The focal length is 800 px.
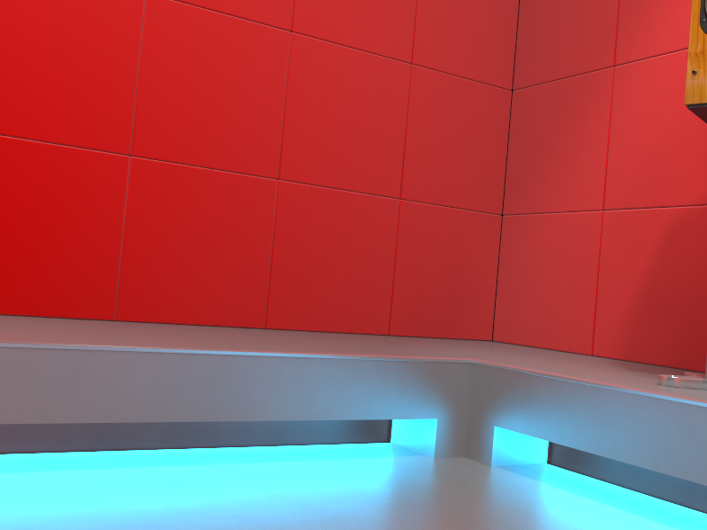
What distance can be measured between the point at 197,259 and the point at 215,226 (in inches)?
4.8

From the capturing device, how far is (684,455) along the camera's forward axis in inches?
60.6

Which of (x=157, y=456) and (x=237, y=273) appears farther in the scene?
(x=237, y=273)

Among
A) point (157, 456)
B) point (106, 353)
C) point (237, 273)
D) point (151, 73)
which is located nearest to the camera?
point (106, 353)

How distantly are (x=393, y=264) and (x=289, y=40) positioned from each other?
865 millimetres

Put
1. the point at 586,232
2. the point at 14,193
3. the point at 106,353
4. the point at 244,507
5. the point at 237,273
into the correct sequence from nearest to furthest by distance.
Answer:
the point at 244,507
the point at 106,353
the point at 14,193
the point at 237,273
the point at 586,232

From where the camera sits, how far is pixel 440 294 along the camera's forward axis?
3.03 m

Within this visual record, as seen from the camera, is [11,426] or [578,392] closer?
[11,426]

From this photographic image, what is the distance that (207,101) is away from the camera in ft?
8.25

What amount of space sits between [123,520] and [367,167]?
1.78m

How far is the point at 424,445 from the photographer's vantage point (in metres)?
2.05

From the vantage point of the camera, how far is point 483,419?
2019mm

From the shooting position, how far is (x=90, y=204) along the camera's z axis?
2327 mm

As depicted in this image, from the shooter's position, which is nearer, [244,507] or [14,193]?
[244,507]

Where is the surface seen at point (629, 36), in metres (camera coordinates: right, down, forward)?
(0.93, -0.78, 2.74)

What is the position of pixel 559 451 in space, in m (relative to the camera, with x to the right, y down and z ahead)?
(0.53, 0.48, 2.06)

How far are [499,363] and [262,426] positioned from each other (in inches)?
24.1

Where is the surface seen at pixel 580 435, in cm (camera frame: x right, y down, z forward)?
(49, 37, 176)

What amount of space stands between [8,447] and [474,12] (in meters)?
2.30

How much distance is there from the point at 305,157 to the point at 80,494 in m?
1.55

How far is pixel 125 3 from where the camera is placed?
2.37 metres

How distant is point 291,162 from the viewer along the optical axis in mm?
2681

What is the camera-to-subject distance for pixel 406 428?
2.12 metres
